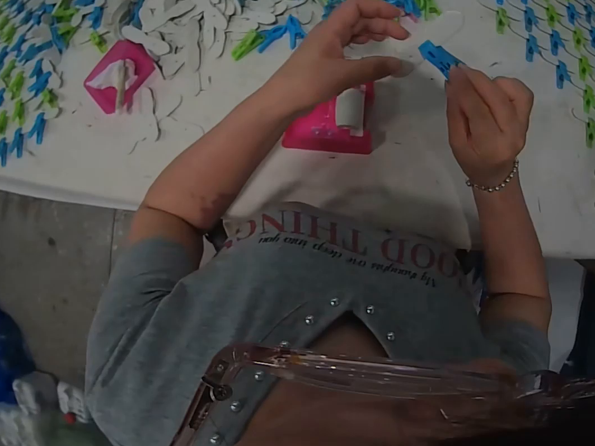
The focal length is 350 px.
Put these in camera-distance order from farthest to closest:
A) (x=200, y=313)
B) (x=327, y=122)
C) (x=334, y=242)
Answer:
(x=327, y=122)
(x=334, y=242)
(x=200, y=313)

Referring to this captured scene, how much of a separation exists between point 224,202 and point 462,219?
31.1cm

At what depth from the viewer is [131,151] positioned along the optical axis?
1.484 ft

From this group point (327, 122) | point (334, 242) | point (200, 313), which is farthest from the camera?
point (327, 122)

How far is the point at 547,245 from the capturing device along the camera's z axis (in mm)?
429

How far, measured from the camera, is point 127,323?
0.208m

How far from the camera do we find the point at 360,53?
0.430 metres

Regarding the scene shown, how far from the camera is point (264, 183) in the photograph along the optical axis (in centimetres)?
44.1

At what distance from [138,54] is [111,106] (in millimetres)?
88

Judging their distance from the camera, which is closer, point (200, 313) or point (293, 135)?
point (200, 313)

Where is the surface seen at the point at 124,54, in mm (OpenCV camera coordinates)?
(-272, -248, 435)

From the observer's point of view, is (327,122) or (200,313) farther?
(327,122)

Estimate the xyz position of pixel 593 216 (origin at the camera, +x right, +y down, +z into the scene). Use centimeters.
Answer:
(48.7, 0.2, 41.5)

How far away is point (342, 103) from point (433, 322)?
0.284 m

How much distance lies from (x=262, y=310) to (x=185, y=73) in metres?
0.375

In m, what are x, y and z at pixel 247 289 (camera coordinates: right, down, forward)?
(-0.036, 0.048, 0.245)

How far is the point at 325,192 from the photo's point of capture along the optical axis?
0.436 metres

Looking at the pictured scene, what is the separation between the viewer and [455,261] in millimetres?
313

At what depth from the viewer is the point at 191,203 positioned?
13.36 inches

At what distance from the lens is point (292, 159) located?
0.447 meters

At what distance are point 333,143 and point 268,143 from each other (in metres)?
0.124

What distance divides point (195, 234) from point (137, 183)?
0.164 m
